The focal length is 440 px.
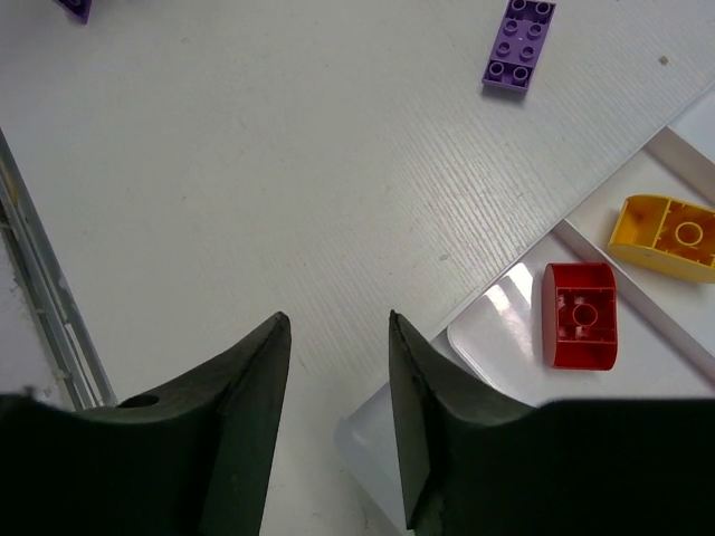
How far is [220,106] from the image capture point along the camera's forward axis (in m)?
0.37

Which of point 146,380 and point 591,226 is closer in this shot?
point 591,226

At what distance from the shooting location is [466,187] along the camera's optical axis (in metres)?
0.31

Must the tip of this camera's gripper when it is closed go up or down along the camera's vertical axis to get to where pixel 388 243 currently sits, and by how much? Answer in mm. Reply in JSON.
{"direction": "up", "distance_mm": 39}

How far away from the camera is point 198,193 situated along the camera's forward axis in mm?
362

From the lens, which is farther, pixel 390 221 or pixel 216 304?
pixel 216 304

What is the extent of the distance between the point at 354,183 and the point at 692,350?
0.799 ft

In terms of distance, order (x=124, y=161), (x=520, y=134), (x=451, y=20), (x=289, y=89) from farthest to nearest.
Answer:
(x=124, y=161) → (x=289, y=89) → (x=451, y=20) → (x=520, y=134)

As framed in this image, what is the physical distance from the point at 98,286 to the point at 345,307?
8.73 inches

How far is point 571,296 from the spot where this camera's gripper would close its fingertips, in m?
0.16

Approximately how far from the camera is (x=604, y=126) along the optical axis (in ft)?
0.97

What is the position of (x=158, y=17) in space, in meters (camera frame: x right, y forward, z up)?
(-0.181, 0.393, 0.234)

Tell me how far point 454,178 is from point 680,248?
144mm

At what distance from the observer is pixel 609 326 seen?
9.47 inches

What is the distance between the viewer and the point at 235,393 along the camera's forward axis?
0.266 ft

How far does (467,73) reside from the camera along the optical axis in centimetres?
32.1

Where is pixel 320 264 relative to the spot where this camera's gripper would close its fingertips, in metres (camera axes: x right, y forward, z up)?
(-0.022, 0.181, 0.024)

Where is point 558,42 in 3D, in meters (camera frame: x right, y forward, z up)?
(0.143, 0.308, 0.165)

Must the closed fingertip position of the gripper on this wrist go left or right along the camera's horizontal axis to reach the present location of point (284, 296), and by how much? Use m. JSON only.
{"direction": "left", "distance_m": 0.050}

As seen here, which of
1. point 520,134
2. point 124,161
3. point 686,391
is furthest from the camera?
point 124,161

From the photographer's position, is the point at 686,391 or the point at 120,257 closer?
the point at 686,391

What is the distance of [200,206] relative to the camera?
14.19 inches

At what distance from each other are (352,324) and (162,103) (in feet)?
0.85

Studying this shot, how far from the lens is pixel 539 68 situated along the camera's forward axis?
30.9 cm

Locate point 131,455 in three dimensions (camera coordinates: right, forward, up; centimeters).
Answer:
(-2.5, 4.8, -2.0)

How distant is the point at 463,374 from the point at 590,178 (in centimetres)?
25.7

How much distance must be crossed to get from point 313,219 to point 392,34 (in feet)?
0.52
